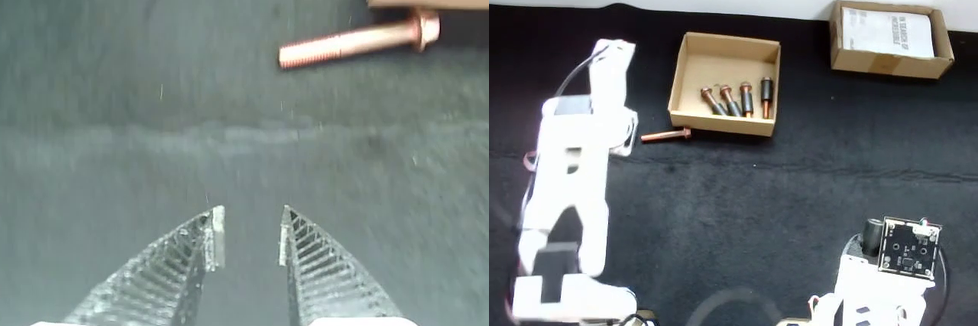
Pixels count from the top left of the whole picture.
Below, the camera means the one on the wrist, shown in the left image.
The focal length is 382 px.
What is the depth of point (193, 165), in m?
0.203
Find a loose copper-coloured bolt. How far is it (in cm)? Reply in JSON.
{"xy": [353, 39], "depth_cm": 18.1}
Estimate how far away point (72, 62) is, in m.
0.199
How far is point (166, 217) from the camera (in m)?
0.208
